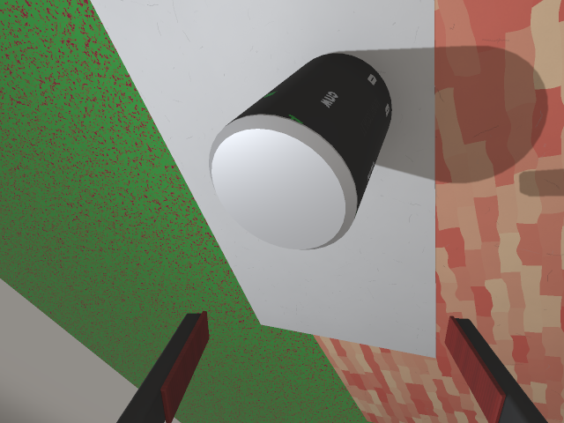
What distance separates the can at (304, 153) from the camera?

126 millimeters.

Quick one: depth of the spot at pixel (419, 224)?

253 millimeters.

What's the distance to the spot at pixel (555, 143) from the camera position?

178 millimeters.

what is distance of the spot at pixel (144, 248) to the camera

2035 millimeters.

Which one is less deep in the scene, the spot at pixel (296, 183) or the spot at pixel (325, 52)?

The spot at pixel (296, 183).

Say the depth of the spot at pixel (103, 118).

1449 millimeters.

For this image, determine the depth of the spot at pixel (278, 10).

201 millimeters.

